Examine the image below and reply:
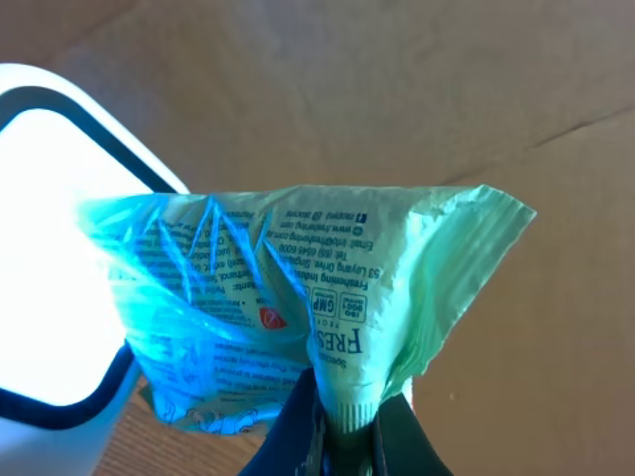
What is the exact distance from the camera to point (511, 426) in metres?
0.362

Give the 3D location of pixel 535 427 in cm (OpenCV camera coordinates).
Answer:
(19.2, 16.7, 36.1)

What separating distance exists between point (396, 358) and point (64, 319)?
0.096m

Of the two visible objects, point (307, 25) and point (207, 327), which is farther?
point (307, 25)

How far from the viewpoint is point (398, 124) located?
0.208m

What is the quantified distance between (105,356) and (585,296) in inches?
10.68

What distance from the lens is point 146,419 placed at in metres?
0.219

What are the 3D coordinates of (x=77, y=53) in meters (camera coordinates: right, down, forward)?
(-0.108, -0.084, 0.203)

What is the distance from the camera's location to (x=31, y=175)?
4.84 inches

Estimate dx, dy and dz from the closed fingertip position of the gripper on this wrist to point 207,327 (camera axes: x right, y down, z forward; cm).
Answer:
(-3.6, -1.2, 1.6)

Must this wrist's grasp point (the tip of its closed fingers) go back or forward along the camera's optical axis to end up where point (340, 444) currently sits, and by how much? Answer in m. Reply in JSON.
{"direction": "back", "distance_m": 0.019}

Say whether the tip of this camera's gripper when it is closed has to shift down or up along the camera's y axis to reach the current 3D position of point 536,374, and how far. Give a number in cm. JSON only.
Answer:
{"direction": "down", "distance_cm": 7.1}

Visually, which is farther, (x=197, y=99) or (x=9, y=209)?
(x=197, y=99)

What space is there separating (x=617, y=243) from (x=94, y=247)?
10.41 inches

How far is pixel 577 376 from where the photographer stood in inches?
12.34

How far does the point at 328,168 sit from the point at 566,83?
0.121 meters

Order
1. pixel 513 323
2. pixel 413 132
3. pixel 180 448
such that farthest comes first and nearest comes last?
1. pixel 513 323
2. pixel 180 448
3. pixel 413 132

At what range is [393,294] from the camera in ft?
0.250

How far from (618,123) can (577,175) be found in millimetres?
31

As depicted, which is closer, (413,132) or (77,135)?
(77,135)

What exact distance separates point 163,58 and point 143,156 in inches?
2.84

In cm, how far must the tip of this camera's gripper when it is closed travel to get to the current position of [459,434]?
33.6

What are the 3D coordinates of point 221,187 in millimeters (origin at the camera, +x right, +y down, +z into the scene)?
(-51, -28, 238)

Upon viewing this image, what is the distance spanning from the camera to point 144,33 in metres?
0.194

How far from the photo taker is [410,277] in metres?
0.080

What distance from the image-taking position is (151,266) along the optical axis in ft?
0.375

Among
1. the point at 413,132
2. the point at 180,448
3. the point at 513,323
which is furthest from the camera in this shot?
the point at 513,323
